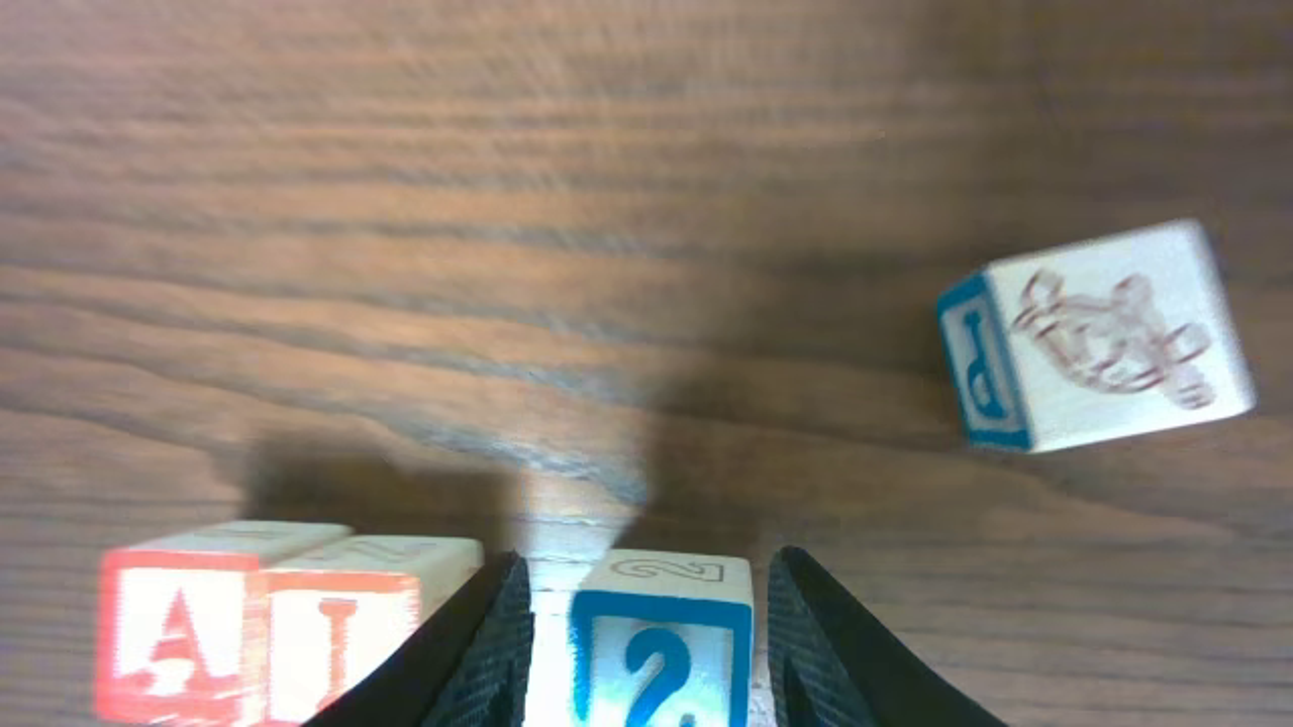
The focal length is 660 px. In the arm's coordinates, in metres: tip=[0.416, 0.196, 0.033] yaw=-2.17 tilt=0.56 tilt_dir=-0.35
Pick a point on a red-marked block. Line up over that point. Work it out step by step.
Red-marked block: pixel (182, 598)
Going straight down, the gripper lands at: (641, 597)
Offset right in the picture ≈ -0.084 m
Offset up in the picture ≈ -0.006 m
Picture right, in the arm's axes = (cos(yaw), sin(yaw)) = (cos(-2.17), sin(-2.17)) = (-0.564, -0.826)
Picture up, in the arm's axes = (-sin(yaw), cos(yaw)) = (0.826, -0.564)
Move = offset right × picture right + offset up × picture up = -0.084 × (-0.564, -0.826) + (-0.006) × (0.826, -0.564) = (0.042, 0.073) m
Goal = tip + move = (0.416, 0.196) + (0.042, 0.073) = (0.458, 0.269) m
Distance to move = √(0.042² + 0.073²) = 0.084 m
Lined up before moving (within 0.02 m)? 0.084 ≥ 0.02, so no
